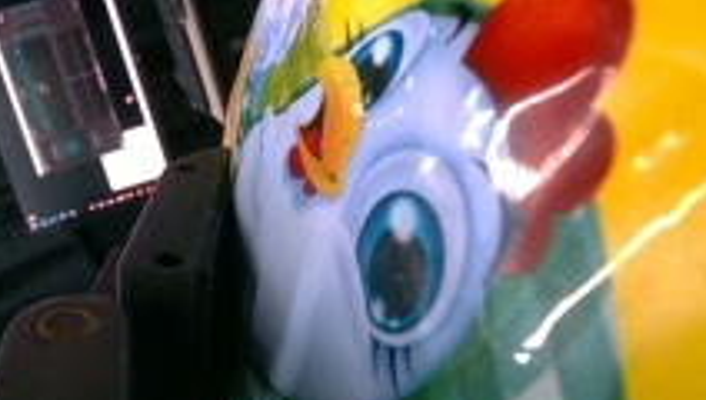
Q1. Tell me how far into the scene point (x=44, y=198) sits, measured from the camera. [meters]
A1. 1.703

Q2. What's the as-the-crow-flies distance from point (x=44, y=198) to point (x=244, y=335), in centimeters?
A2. 176.2

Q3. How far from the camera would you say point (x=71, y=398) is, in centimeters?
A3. 7.2

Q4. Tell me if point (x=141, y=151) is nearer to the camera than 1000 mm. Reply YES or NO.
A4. NO

